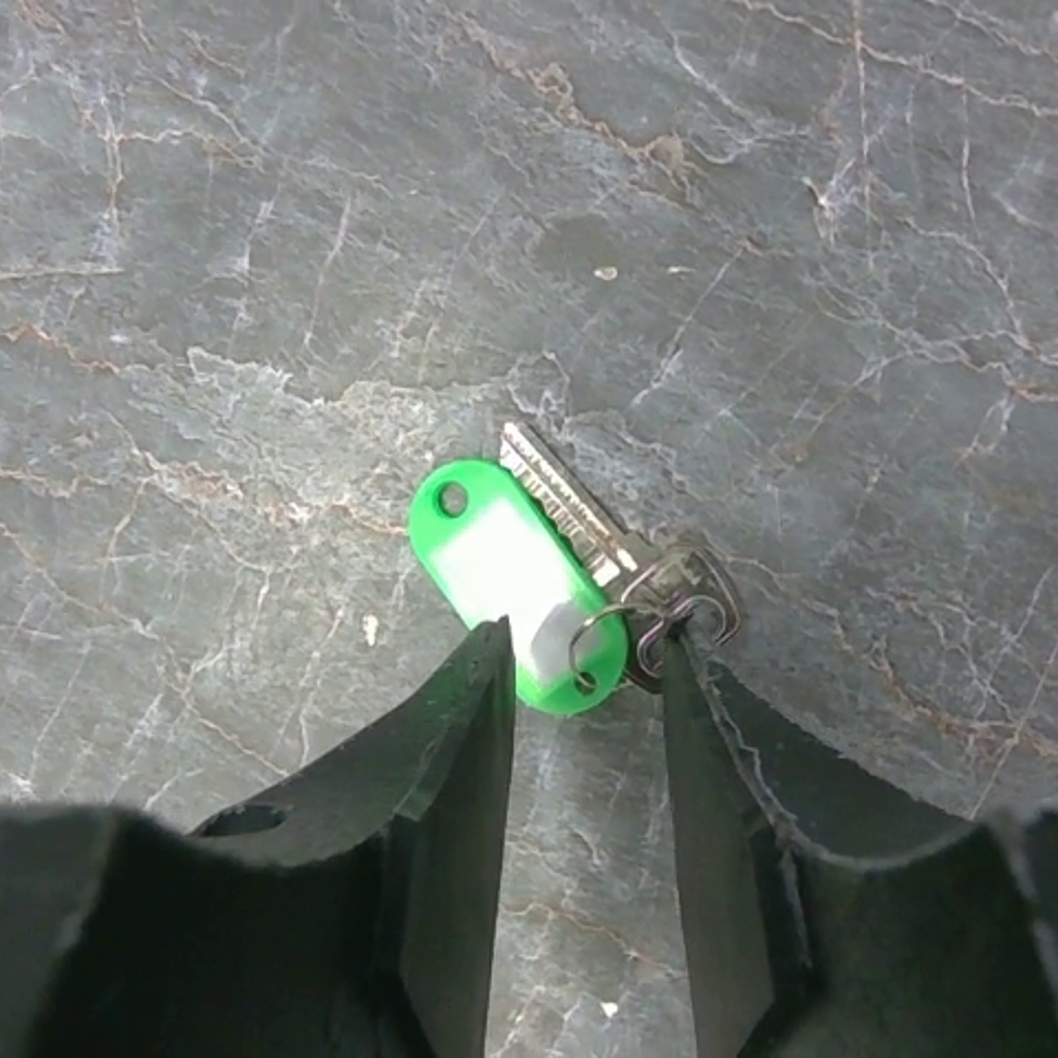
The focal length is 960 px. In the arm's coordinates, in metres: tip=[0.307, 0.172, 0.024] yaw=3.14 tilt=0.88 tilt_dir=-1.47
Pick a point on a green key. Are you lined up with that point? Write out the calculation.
Green key: pixel (494, 556)
Spot straight below the gripper: (595, 631)
Error right in the picture ≈ -0.017 m
Error up in the picture ≈ 0.013 m
Picture right, in the arm's axes = (cos(yaw), sin(yaw)) = (cos(3.14), sin(3.14)) = (-1.000, 0.002)
Picture up, in the arm's axes = (-sin(yaw), cos(yaw)) = (-0.002, -1.000)
Move = error right × picture right + error up × picture up = -0.017 × (-1.000, 0.002) + 0.013 × (-0.002, -1.000) = (0.017, -0.013) m
New position = tip + move = (0.307, 0.172) + (0.017, -0.013) = (0.324, 0.159) m
Length of the move = √(0.017² + (-0.013)²) = 0.021 m
Lined up (within 0.02 m)? 0.021 ≥ 0.02, so no
